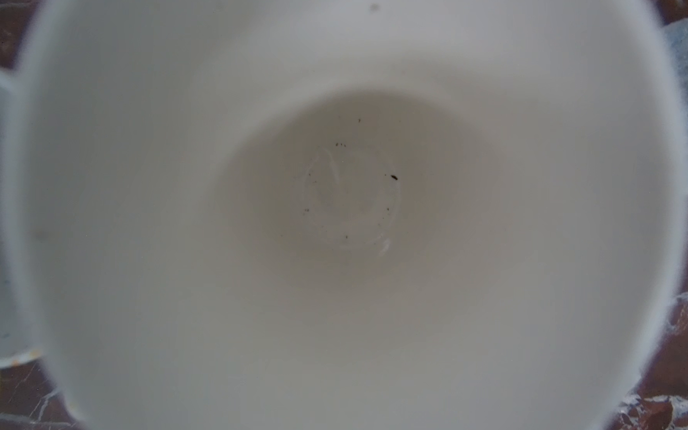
<question>Depth of the surface at <51, 391> minus depth of the surface at <372, 363>? I need it in cm. Round it.</question>
<answer>My estimate is 12 centimeters.</answer>
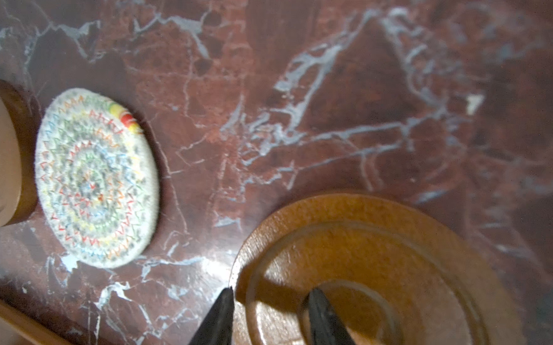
<question>Depth of the surface at <196, 89> minus depth of the surface at <369, 319>? I need it in cm. Round it.</question>
<answer>My estimate is 2 centimeters.</answer>
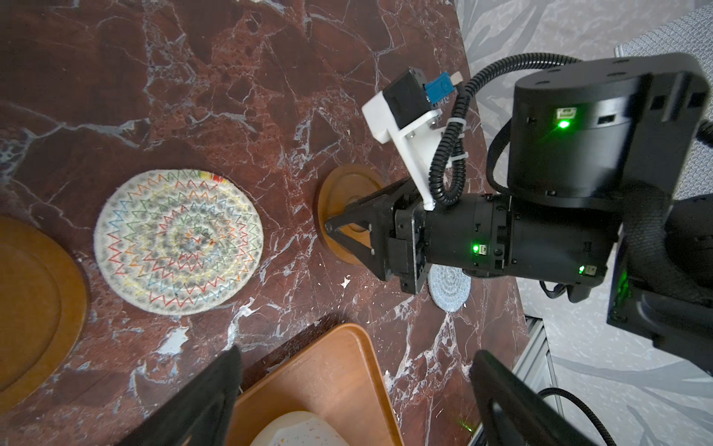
<question>Depth of the surface at <428, 392> minus depth of the surface at <308, 413>? I need it in cm. Round it.</question>
<answer>My estimate is 13 centimeters.</answer>
